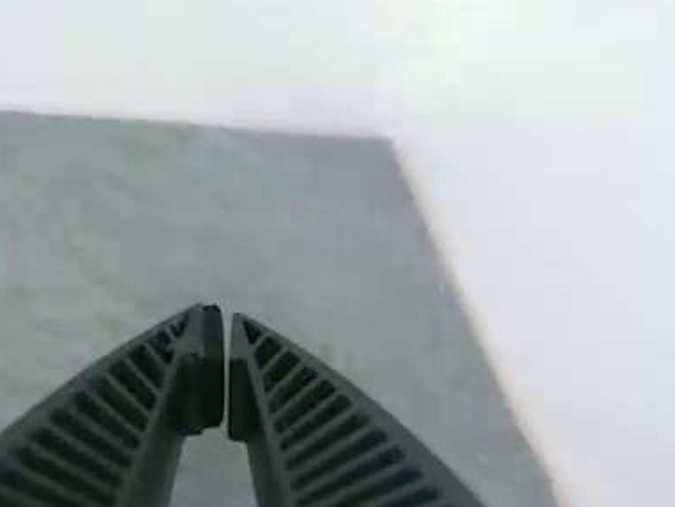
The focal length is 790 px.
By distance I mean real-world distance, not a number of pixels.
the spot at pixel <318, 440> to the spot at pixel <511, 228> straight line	19.4 inches
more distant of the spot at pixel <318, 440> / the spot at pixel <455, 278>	the spot at pixel <455, 278>
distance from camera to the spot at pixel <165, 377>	4.6 inches
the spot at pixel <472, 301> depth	24.2 inches
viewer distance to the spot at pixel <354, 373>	20.8 inches
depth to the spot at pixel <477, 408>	22.2 inches
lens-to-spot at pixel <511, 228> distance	22.8 inches
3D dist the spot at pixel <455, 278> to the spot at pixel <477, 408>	4.2 inches
